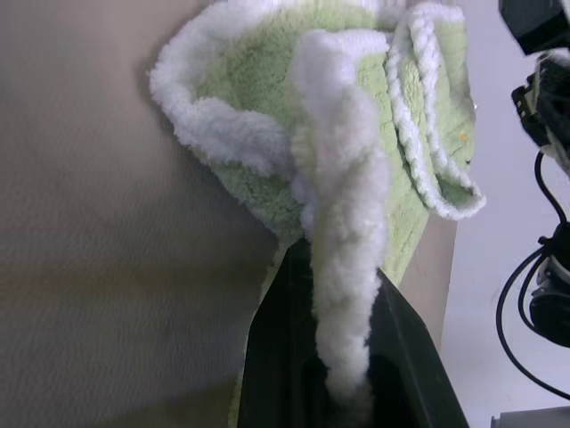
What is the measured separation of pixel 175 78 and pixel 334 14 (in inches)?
2.51

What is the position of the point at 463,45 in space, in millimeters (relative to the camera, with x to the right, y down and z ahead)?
(83, -79, 162)

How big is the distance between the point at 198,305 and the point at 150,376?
1.8 cm

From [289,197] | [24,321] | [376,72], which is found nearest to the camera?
[24,321]

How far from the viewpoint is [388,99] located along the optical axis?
0.126 m

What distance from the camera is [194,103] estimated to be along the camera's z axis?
74mm

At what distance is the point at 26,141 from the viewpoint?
2.40 inches

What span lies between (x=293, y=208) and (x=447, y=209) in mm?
95

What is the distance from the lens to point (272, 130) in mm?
74

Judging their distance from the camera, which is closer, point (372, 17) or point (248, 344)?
point (248, 344)

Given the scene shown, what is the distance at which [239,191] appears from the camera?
0.083 meters

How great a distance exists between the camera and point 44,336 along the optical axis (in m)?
0.063

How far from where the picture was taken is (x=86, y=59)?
6.8 centimetres

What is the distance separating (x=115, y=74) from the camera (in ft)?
0.232

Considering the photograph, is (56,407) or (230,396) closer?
(56,407)

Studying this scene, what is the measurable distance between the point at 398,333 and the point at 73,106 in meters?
0.073

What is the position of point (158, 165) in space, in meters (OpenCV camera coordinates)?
(-0.028, -0.011, 0.076)

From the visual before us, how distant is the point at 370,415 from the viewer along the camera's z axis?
0.059 meters

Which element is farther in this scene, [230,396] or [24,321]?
[230,396]

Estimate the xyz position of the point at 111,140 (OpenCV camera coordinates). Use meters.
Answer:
(-0.035, -0.015, 0.070)

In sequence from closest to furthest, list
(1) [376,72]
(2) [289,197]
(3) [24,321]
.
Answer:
(3) [24,321] → (2) [289,197] → (1) [376,72]

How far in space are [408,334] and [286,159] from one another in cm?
4.1
